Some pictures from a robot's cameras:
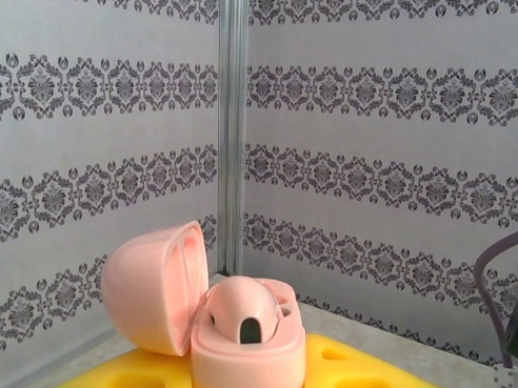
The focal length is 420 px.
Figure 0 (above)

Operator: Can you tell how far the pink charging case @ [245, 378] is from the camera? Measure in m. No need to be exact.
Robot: 0.06 metres
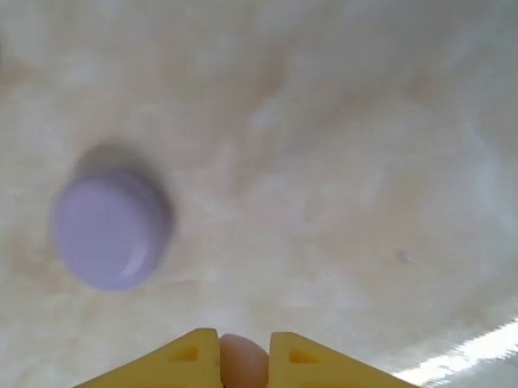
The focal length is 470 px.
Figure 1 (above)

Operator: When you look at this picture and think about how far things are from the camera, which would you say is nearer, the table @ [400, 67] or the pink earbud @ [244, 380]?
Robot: The pink earbud
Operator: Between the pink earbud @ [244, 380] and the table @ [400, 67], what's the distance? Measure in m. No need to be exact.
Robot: 0.11 metres
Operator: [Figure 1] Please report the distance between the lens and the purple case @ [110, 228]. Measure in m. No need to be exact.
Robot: 0.18 metres
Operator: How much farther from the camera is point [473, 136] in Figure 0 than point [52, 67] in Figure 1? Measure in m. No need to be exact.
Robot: 0.36 metres
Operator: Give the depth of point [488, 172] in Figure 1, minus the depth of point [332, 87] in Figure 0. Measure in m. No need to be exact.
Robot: -0.50 metres
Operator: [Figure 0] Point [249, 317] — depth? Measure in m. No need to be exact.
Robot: 0.07 metres
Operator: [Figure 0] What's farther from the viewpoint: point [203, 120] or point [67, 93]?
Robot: Point [203, 120]
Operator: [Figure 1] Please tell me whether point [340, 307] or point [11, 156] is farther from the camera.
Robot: Point [11, 156]
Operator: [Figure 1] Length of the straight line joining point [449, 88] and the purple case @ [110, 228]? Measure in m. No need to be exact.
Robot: 0.13 metres
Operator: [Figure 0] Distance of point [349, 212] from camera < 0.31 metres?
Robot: No
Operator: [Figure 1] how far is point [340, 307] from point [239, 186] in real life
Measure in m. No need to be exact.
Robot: 0.06 metres
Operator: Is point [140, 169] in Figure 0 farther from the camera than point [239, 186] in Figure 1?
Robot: Yes
